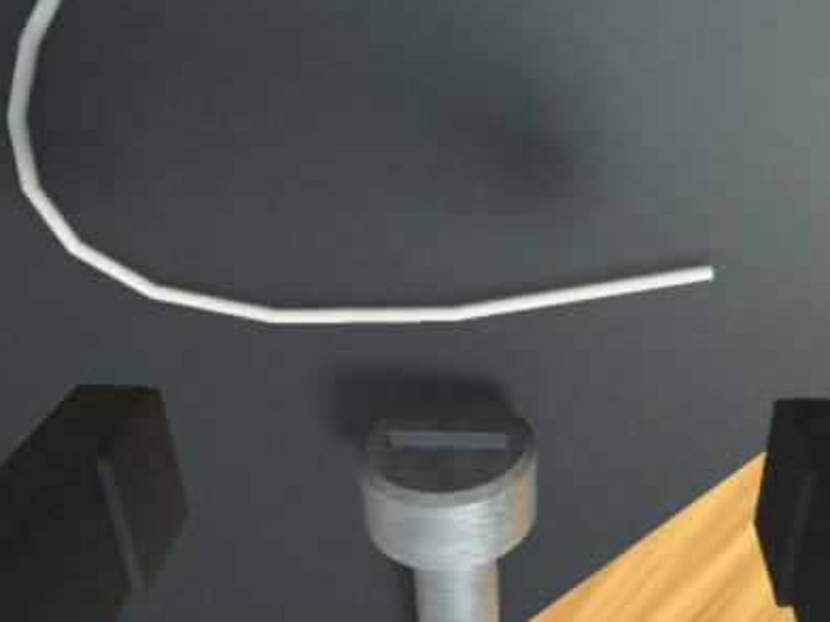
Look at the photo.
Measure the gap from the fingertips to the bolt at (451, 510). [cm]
5.8 centimetres.
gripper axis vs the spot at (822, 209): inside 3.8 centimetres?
No.
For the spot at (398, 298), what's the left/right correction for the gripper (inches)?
0.9 inches to the left.
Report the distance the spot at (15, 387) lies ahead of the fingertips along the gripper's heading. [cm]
7.8 centimetres.
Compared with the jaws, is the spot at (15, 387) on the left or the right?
Left.
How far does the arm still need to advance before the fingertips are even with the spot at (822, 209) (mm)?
73 millimetres.
